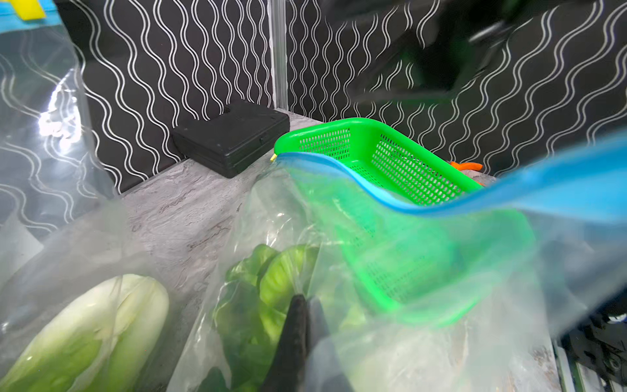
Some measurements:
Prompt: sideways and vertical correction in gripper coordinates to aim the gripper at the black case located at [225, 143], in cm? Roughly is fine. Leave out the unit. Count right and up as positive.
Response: -18, -5

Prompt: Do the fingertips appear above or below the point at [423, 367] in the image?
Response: above

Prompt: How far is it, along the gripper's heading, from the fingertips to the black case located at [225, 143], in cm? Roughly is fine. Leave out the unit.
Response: 39

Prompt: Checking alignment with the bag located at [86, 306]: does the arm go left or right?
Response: left

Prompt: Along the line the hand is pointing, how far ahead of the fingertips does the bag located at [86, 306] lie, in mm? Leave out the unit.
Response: 70

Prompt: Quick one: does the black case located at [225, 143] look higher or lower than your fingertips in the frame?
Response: higher

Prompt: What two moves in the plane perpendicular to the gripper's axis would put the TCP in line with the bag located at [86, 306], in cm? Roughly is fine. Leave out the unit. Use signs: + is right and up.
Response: -21, -10

